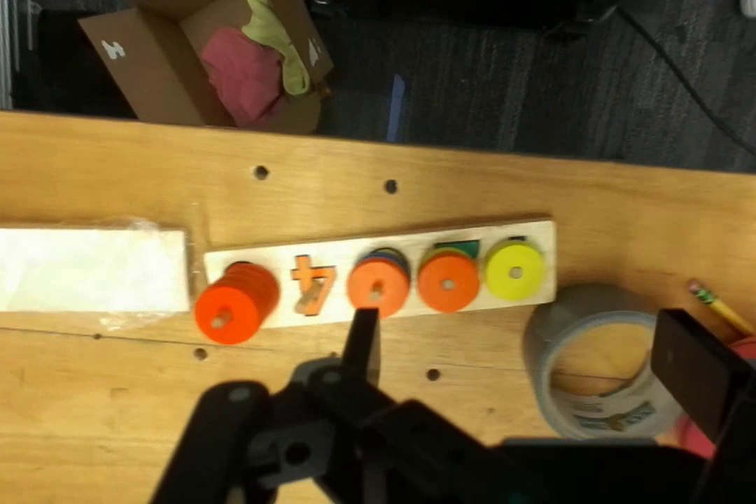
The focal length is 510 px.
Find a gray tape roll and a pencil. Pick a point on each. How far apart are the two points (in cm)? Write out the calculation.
Gray tape roll: pixel (635, 411), depth ≈ 32.3 cm
Pencil: pixel (704, 295), depth ≈ 32.3 cm
Difference across the image ≈ 8.5 cm
Depth difference = 32.3 - 32.3 = 0.0 cm
Distance = sqrt(difference across the image^2 + depth difference^2) = sqrt(8.5^2 + 0.0^2) = 8.5 cm
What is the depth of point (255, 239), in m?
0.33
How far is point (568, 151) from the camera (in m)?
1.20
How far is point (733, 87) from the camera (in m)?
1.17
